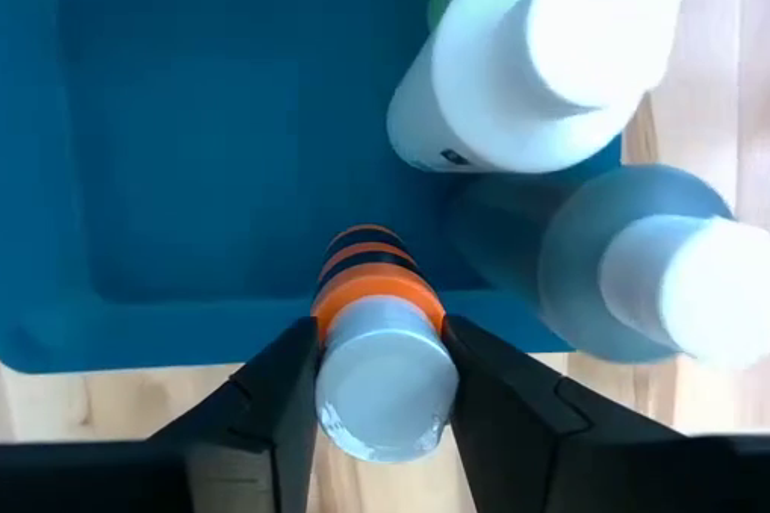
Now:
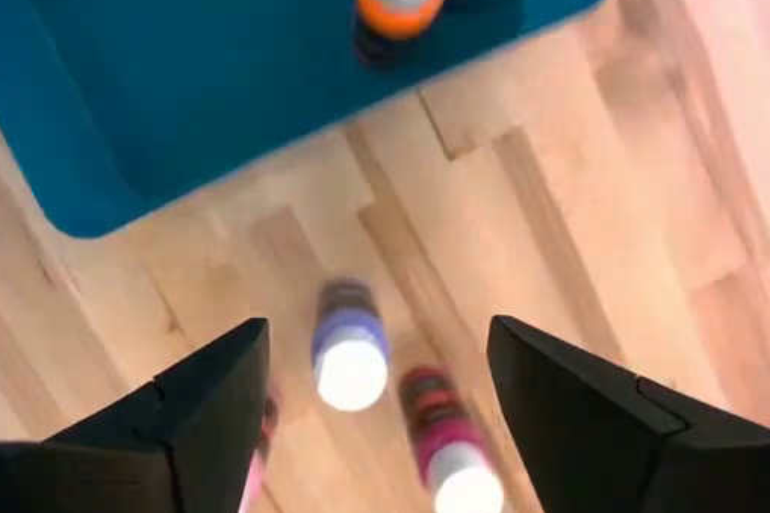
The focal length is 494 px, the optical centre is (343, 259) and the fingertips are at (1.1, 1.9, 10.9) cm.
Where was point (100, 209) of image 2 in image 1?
[55, 332]
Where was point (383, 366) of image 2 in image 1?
out of view
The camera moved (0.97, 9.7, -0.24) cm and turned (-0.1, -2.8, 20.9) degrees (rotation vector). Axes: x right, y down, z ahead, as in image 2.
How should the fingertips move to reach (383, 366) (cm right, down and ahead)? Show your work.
Same point in image 1: out of view, so can't triangulate
Depth by eye ≈ 18.3 cm
Right of the camera = (x − centre x) × depth ÷ focal length = (383 − 343) × 18.3 ÷ 494 = 1.5 cm
Down from the camera = (y − centre y) × depth ÷ focal length = (366 − 259) × 18.3 ÷ 494 = 4.0 cm
Offset = (right, down, depth) − fingertips = (1.5, 4.0, 18.3) − (1.1, 1.9, 10.9) = (0.4, 2.1, 7.4) cm
Between the fingers? no
